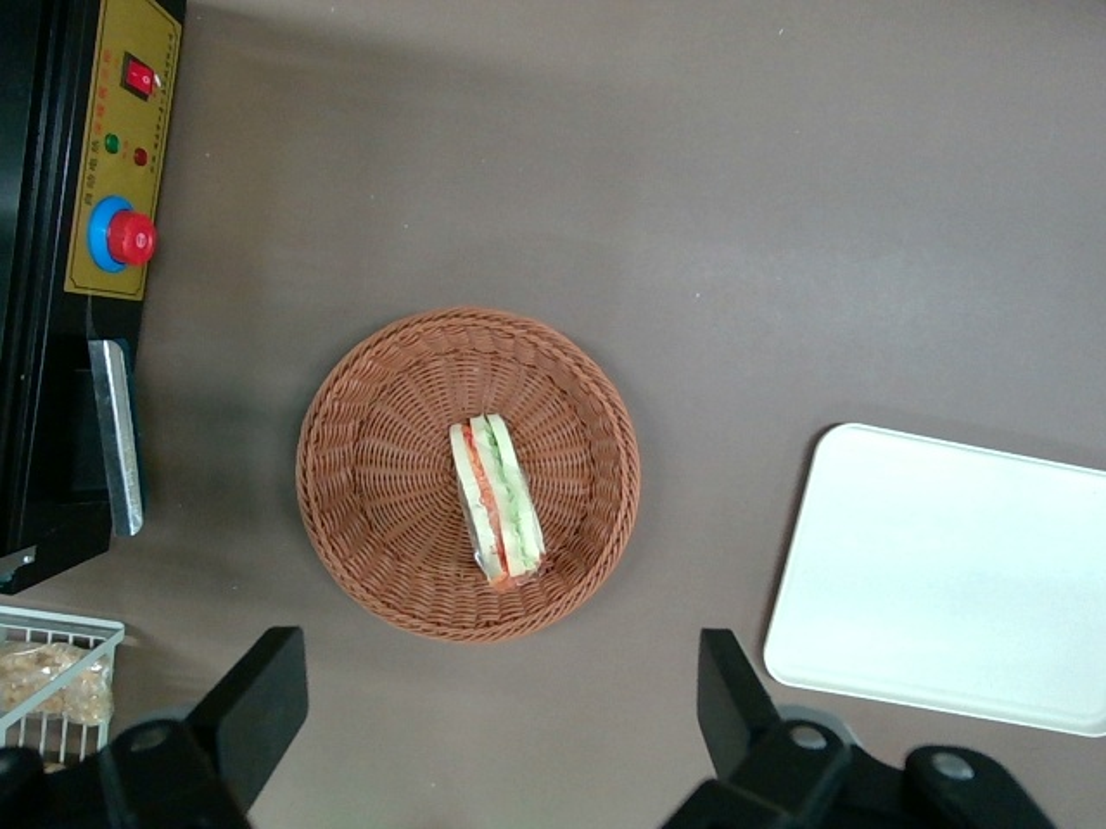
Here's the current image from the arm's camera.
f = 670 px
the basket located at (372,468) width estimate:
29.1 centimeters.
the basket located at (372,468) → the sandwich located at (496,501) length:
14.4 centimeters.
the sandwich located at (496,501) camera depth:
53.5 centimeters.
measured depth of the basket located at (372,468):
61.0 centimeters.
